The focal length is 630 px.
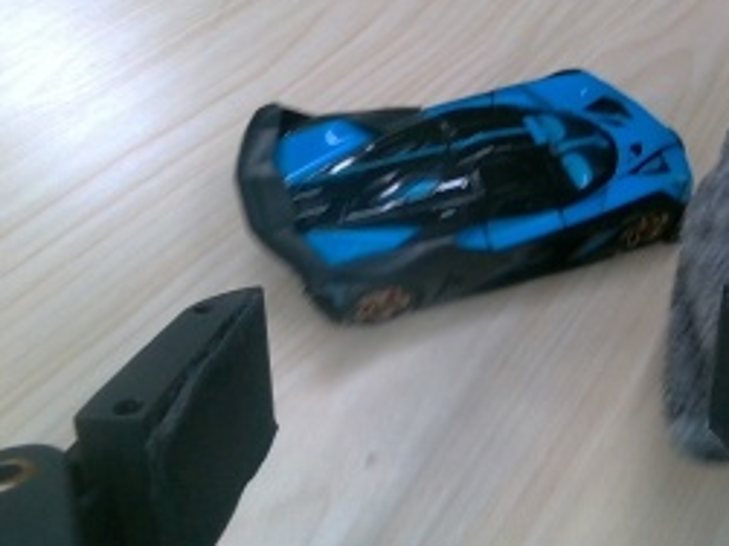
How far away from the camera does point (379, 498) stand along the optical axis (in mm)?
163

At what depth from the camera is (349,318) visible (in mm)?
181

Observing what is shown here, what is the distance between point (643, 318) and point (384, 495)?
0.10 m

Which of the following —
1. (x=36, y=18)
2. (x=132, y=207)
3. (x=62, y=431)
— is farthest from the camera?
(x=36, y=18)

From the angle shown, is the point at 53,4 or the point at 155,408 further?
the point at 53,4

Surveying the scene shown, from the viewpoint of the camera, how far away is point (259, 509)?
16.2 cm

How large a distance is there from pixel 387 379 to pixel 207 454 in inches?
4.21

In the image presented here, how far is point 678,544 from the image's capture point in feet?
0.51

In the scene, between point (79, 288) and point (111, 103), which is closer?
point (79, 288)

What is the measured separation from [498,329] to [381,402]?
4.3 centimetres

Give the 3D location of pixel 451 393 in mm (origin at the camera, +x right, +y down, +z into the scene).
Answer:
(25, 35, 179)

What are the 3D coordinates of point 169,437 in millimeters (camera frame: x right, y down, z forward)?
(-21, 18, 70)

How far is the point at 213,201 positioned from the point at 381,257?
75 mm

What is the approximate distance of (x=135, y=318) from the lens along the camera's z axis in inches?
7.63

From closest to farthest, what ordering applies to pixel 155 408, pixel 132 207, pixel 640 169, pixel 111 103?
pixel 155 408 → pixel 640 169 → pixel 132 207 → pixel 111 103

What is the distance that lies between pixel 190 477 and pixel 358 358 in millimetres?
113

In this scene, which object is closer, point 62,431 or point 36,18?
point 62,431

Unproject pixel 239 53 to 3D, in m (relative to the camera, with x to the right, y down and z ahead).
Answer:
(-0.049, -0.088, 0.260)

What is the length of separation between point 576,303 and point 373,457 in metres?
0.08

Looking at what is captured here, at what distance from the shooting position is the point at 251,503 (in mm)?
163

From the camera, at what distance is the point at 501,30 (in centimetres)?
27.2

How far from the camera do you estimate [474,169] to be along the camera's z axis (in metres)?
0.19

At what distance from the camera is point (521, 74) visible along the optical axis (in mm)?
256
